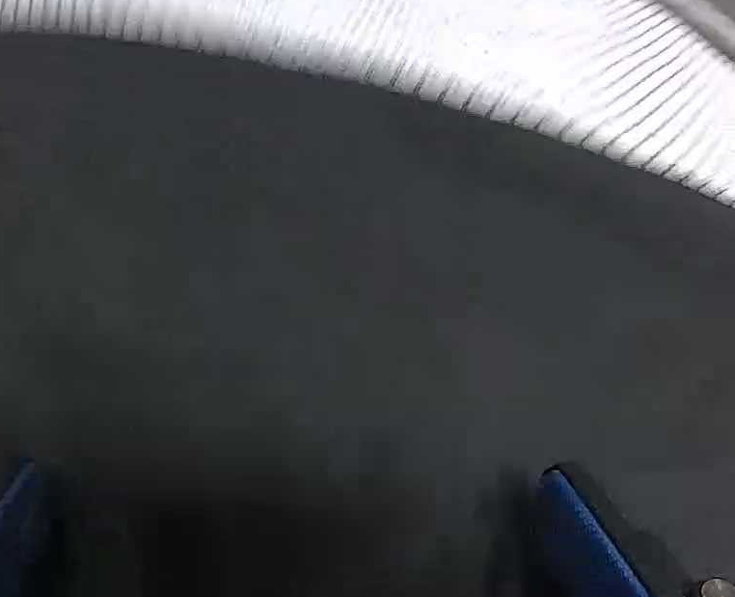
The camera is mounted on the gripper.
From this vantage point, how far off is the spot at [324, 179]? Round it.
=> 0.17 m
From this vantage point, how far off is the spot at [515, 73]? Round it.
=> 0.25 m
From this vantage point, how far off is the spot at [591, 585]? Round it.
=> 0.09 m
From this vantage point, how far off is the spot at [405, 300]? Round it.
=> 0.15 m
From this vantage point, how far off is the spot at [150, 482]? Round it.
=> 0.11 m
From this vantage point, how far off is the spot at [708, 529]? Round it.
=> 0.12 m
